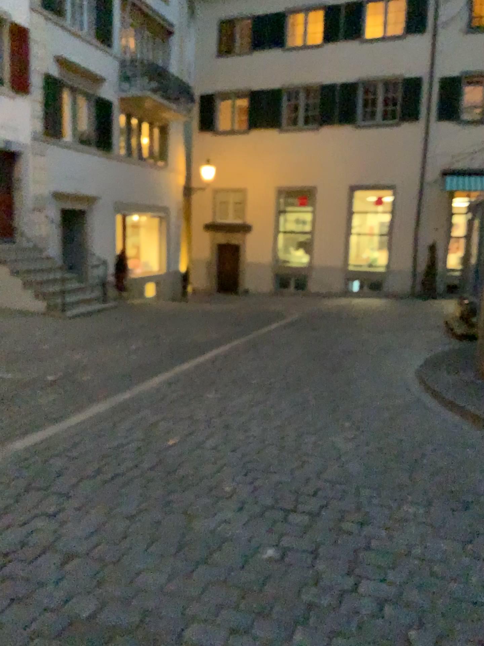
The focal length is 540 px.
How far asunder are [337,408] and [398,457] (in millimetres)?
1090

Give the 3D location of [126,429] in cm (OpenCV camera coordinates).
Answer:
(-86, 85, 409)

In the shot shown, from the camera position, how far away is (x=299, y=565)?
2385mm

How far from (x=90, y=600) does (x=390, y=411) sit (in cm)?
327

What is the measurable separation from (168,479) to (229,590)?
1116 millimetres

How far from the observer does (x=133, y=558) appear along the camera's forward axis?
2.40 meters

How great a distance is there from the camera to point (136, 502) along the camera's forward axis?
9.58 ft

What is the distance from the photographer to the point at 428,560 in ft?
8.11

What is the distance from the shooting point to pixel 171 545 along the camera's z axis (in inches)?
98.7

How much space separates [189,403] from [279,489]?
6.01ft

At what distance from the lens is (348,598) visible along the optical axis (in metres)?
2.17

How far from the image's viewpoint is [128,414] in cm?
447

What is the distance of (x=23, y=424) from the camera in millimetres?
4086

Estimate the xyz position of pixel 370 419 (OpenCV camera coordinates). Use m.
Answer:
(1.08, 0.86, 4.53)

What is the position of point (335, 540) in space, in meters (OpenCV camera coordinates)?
(0.45, 1.07, 2.61)

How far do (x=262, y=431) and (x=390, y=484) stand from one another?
115 cm

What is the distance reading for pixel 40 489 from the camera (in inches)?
119
